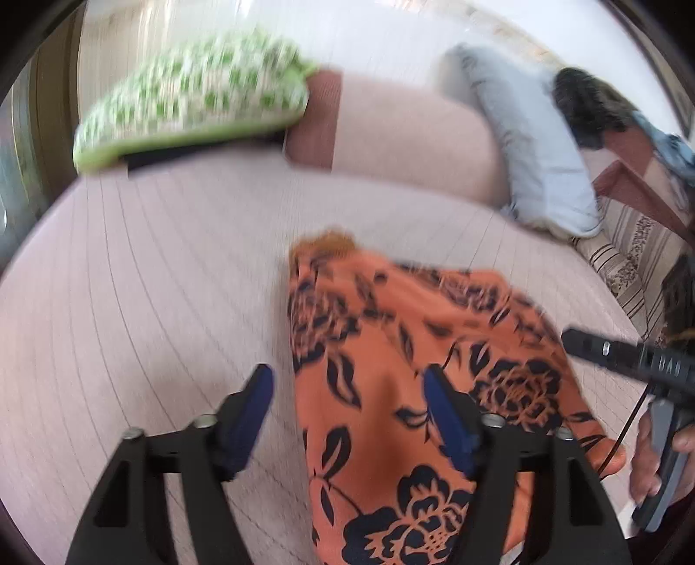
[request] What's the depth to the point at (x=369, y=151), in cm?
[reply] The camera is 49.0 cm from the point at (x=369, y=151).
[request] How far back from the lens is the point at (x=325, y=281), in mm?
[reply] That's 195 mm.
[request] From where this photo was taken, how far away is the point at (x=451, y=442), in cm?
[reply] It's about 7.6 cm away.
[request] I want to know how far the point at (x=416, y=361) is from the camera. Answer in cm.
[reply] Roughly 16.9 cm from the viewpoint.
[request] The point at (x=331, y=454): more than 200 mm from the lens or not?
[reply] No.
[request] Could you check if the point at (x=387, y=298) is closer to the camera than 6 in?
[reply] No.
